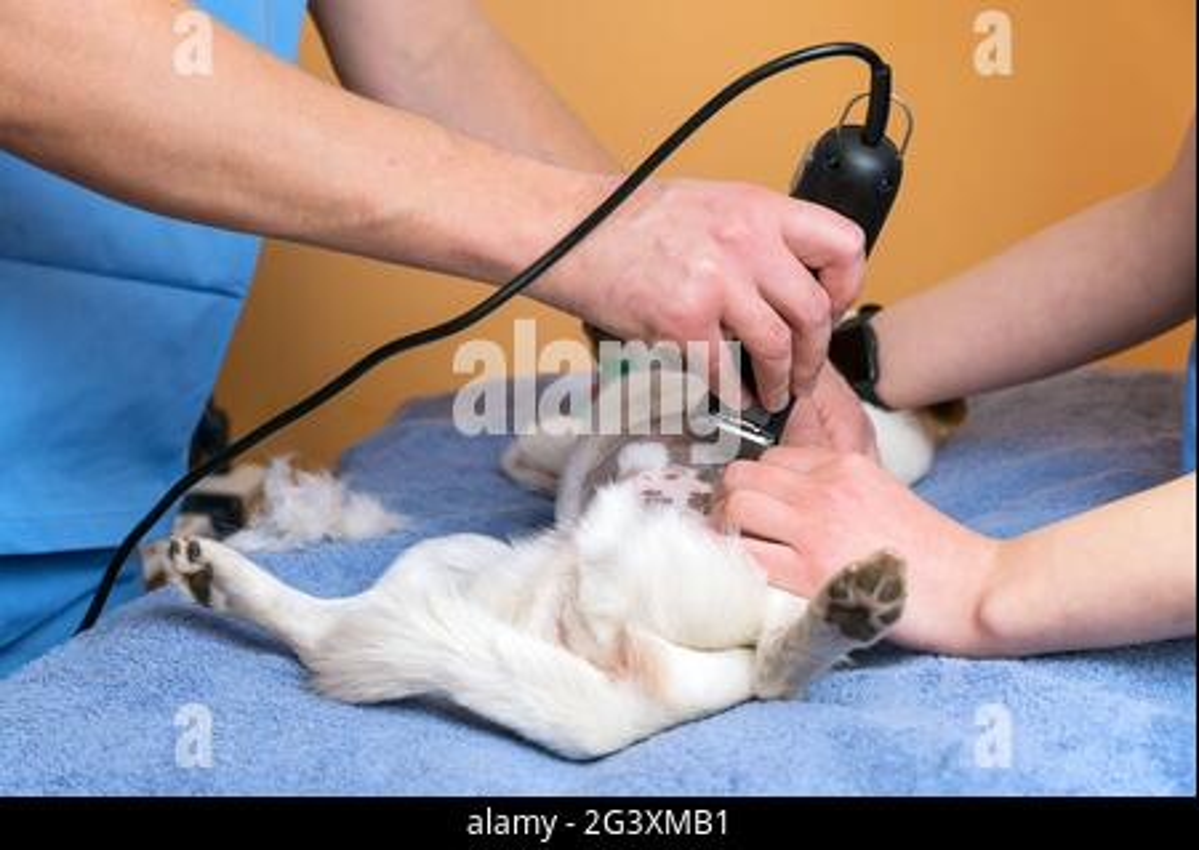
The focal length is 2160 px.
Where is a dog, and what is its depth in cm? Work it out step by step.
Position in the image: (579, 598)
Edge pixels: (179, 587), (899, 566)
Apparent size = sqrt((899 - 179)**2 + (587 - 566)**2) = 720 px
Real size ~ 32.4 cm
Depth = focal length * real size / apparent size = 2160 * 32.4 / 720 = 97.2 cm
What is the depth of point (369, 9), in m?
1.32
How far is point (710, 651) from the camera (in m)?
0.97
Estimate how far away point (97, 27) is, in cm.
95.0
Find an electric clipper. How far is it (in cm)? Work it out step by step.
Position in the image: (848, 193)
Edge pixels: (739, 454), (888, 86)
Apparent size = sqrt((888 - 739)**2 + (454 - 86)**2) = 397 px
Real size ~ 18.7 cm
Depth = focal length * real size / apparent size = 2160 * 18.7 / 397 = 101.7 cm
